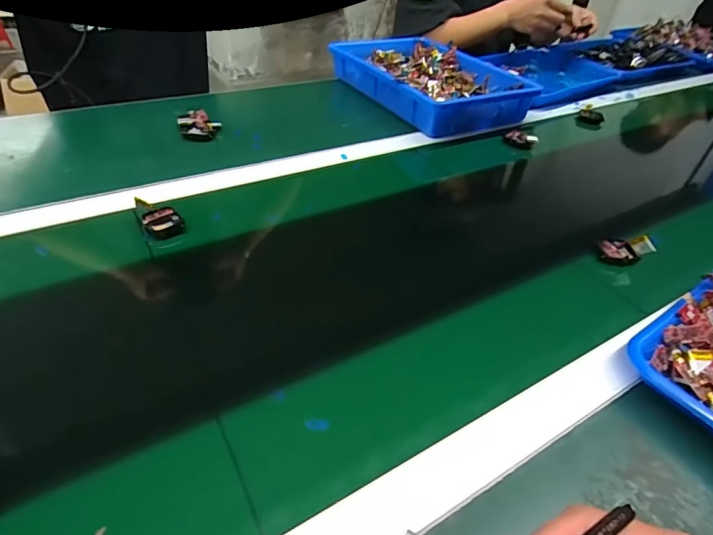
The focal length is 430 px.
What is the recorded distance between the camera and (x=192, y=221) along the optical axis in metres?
0.492

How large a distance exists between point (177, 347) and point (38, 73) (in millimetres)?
574

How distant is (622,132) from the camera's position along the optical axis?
1.760 metres

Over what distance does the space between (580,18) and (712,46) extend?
1.661 feet

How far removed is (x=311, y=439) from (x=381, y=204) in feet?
3.982

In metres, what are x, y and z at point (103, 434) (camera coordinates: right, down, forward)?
(-0.450, 0.297, 0.766)

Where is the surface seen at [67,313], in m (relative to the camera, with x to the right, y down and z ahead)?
(-0.500, 0.080, 0.746)

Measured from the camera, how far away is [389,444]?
12.81 inches

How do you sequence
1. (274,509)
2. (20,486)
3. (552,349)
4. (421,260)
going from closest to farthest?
1. (274,509)
2. (552,349)
3. (20,486)
4. (421,260)

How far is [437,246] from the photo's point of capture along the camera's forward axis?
1.478 metres

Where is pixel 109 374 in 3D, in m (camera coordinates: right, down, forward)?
(-0.456, 0.198, 0.797)

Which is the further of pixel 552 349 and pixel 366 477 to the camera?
pixel 552 349

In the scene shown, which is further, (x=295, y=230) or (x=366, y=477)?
(x=295, y=230)

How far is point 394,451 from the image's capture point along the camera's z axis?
12.55 inches

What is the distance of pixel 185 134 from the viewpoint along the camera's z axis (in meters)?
0.641

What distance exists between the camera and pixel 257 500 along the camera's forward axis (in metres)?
0.281

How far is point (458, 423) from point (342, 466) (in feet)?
0.318

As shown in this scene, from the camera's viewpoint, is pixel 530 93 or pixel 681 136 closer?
pixel 530 93

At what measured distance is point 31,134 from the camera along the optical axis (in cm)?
72.6

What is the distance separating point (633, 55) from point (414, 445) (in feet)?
3.903

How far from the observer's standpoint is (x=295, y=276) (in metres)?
1.558

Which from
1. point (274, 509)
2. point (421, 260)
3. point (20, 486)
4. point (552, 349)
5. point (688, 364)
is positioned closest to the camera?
point (274, 509)

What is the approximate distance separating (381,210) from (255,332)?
0.626 m
